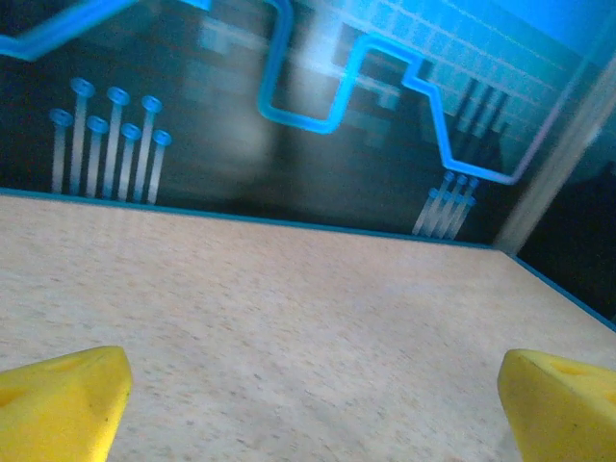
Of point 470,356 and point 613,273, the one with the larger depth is point 613,273.
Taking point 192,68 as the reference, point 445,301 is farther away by 75mm.
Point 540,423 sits 78mm from the camera.
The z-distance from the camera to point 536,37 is 634mm.
